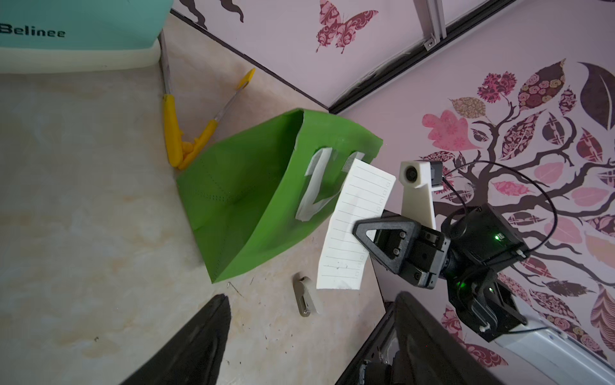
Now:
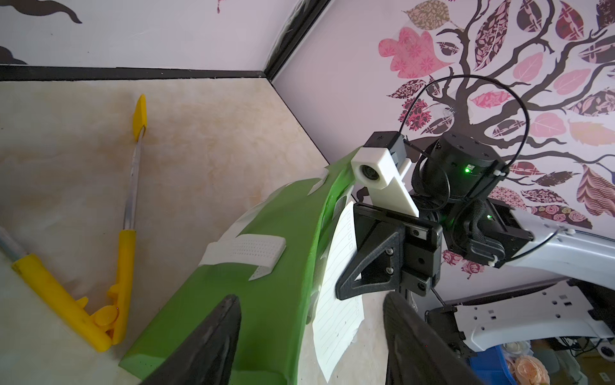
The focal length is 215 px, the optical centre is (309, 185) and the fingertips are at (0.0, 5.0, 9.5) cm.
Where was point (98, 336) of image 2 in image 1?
[179, 153]
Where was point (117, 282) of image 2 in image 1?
[199, 138]
